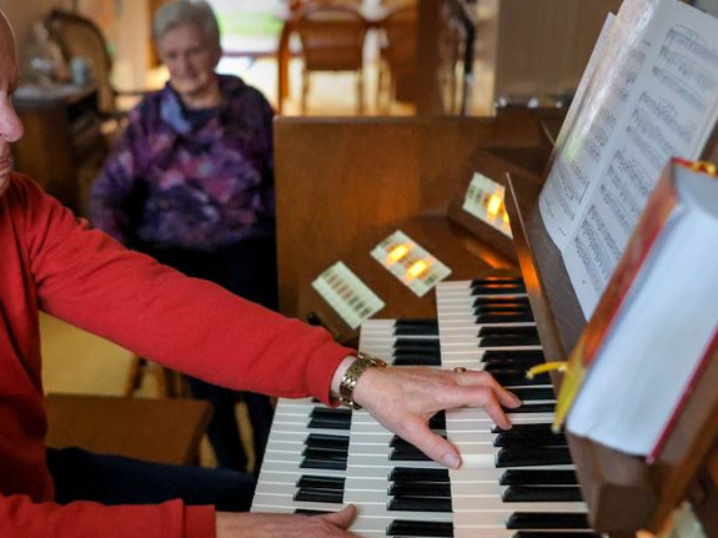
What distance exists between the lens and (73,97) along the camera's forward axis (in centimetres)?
397

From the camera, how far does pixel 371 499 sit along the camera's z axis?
1.17m

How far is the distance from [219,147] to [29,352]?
1.24m

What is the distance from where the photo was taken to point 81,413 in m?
1.90

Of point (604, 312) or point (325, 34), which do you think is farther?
point (325, 34)

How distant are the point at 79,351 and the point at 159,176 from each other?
1099 mm

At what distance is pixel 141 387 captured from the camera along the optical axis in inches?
117

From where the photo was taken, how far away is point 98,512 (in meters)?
0.96

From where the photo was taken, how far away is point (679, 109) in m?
0.90

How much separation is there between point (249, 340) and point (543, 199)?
19.8 inches

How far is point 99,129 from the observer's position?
14.4 ft

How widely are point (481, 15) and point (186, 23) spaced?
101 centimetres

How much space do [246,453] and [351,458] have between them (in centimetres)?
135

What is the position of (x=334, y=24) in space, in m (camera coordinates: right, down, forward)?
(-0.18, -1.78, 6.14)

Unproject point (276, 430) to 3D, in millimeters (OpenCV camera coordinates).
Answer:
(-133, 256, 1371)

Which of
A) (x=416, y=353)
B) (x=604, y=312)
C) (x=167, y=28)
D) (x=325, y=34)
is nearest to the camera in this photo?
(x=604, y=312)

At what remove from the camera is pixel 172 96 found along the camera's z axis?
8.02 feet

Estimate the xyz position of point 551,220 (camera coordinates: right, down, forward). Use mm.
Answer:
(271, -70, 1246)

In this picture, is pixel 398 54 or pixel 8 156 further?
pixel 398 54

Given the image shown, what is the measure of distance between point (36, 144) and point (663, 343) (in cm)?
368

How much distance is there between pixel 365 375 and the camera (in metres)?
1.25

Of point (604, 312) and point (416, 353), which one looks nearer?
point (604, 312)

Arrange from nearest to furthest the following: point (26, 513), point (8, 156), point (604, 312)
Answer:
1. point (604, 312)
2. point (26, 513)
3. point (8, 156)
